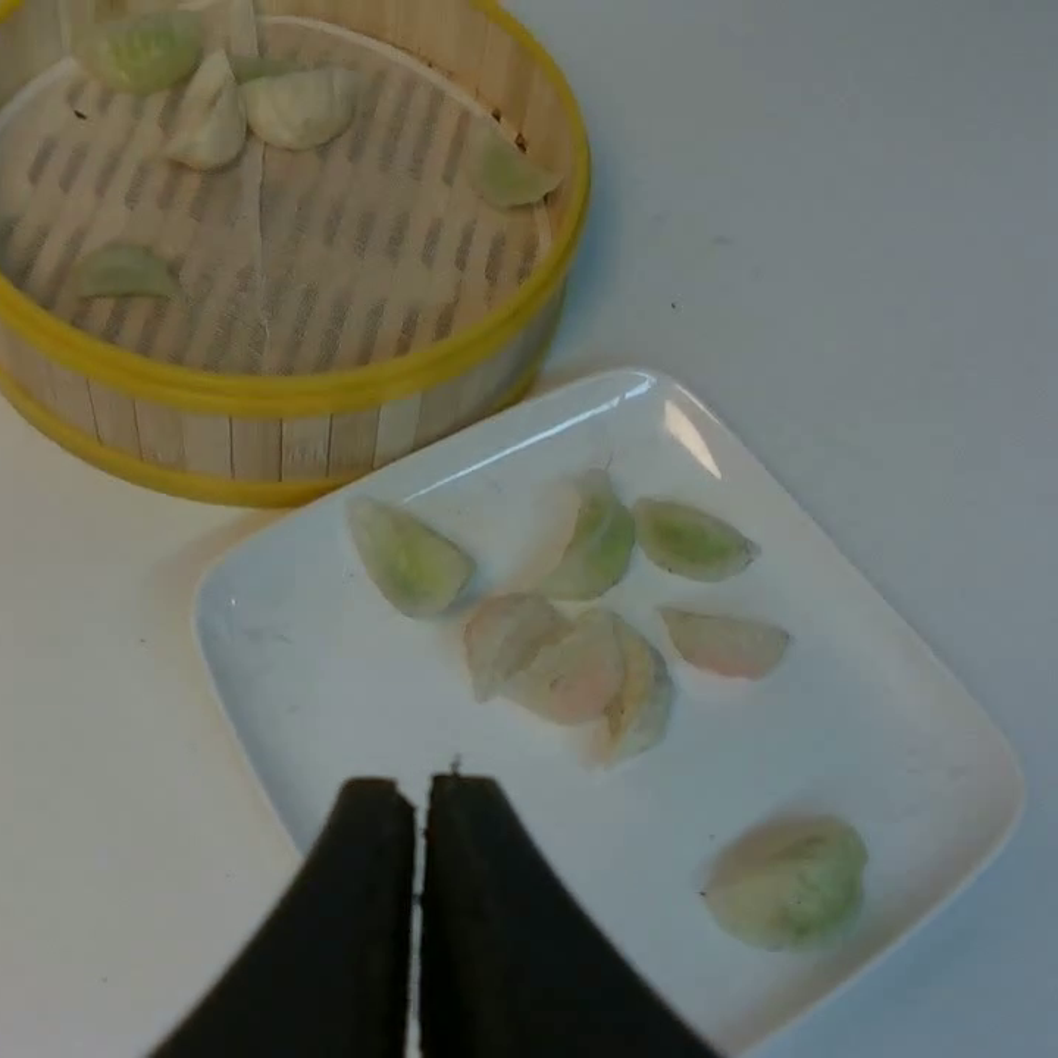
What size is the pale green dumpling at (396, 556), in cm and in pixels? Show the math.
Actual span ≈ 5.2 cm
Opposite edges: (346, 521), (456, 598)
Span in pixels = √((456 − 346)² + (598 − 521)²) = 134 px
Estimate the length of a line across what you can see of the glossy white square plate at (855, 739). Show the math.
Actual span ≈ 24.0 cm
Opposite edges: (374, 474), (829, 994)
Span in pixels = √((829 − 374)² + (994 − 474)²) = 691 px
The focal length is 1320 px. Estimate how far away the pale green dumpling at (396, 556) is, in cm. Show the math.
Depth = focal length × actual span / span in pixels = 1320 × 5.2 / 134 = 51.2 cm
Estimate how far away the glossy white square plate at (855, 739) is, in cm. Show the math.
Depth = focal length × actual span / span in pixels = 1320 × 24.0 / 691 = 45.8 cm
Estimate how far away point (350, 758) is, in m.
0.460
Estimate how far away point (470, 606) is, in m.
0.497
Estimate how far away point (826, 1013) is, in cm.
43.4
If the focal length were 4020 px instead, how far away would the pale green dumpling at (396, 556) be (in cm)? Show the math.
Depth = focal length × actual span / span in pixels = 4020 × 5.2 / 134 = 156.0 cm
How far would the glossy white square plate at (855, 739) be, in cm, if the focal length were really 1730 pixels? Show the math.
Depth = focal length × actual span / span in pixels = 1730 × 24.0 / 691 = 60.1 cm
